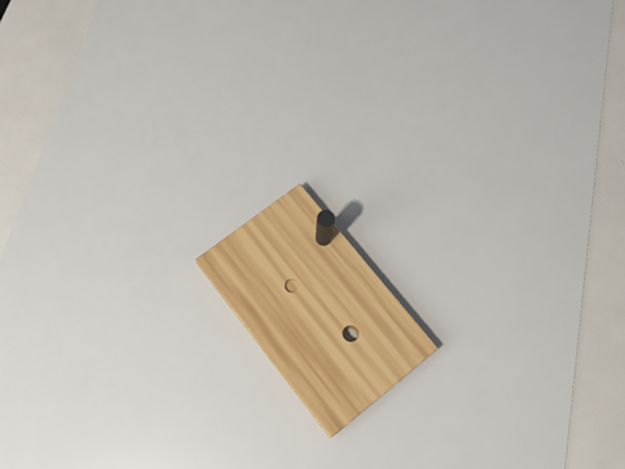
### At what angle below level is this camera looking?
73 deg

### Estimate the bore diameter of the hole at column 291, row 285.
0.8 cm

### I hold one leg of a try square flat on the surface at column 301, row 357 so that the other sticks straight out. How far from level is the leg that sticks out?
90 deg

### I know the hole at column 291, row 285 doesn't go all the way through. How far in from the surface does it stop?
0.3 cm

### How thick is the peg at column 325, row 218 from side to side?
0.9 cm

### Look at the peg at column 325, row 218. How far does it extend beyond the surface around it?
3.5 cm

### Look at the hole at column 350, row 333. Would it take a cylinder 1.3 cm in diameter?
no

